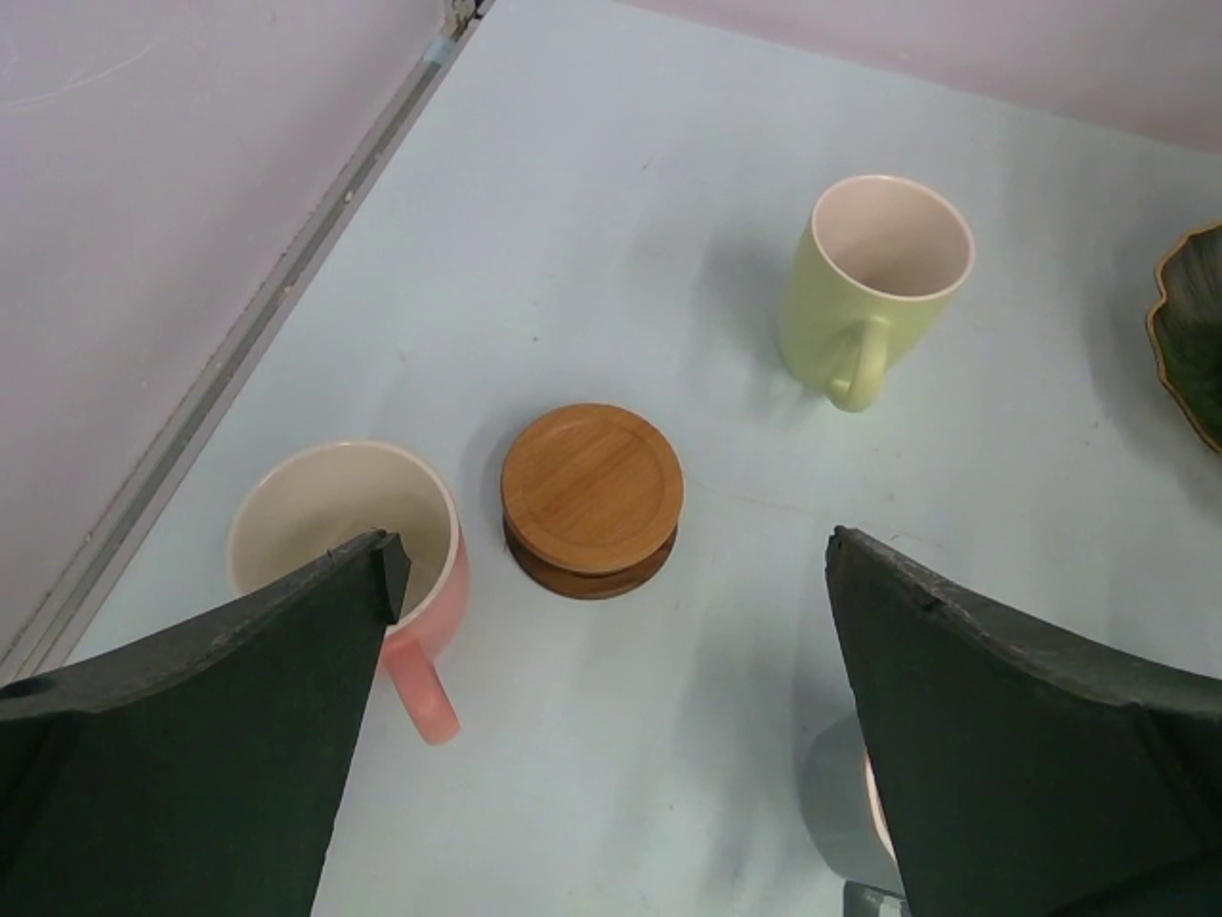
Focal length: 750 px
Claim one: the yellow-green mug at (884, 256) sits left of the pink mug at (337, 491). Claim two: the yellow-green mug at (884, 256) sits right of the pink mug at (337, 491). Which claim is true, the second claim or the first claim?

the second claim

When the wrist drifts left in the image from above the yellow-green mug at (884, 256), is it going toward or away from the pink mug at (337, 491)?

toward

